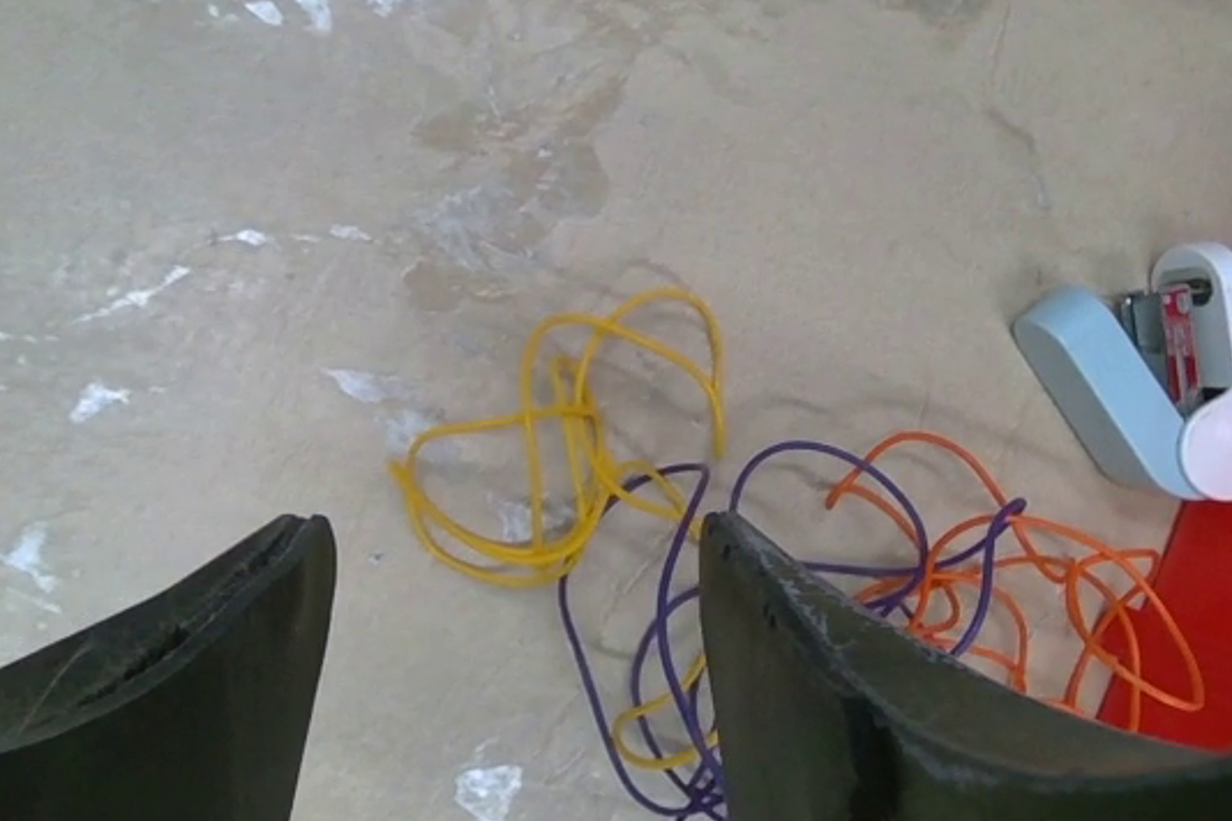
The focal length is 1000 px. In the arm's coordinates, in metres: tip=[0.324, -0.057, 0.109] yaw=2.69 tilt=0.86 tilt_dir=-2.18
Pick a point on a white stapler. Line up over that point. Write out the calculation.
White stapler: pixel (1150, 365)
Where the gripper would land: (456, 478)
Error right in the image: about 0.181 m
Error up in the image: about 0.029 m
Image right, in the arm's axes = (cos(yaw), sin(yaw)) = (cos(2.69), sin(2.69)) = (-0.900, 0.436)
Image up, in the arm's axes = (-sin(yaw), cos(yaw)) = (-0.436, -0.900)
Move = error right * image right + error up * image up = 0.181 * (-0.900, 0.436) + 0.029 * (-0.436, -0.900) = (-0.176, 0.053) m
New position = tip + move = (0.324, -0.057) + (-0.176, 0.053) = (0.148, -0.004) m
Distance to move = sqrt((-0.176)^2 + 0.053^2) = 0.184 m
Lined up already (within 0.02 m)? 0.184 >= 0.02, so no
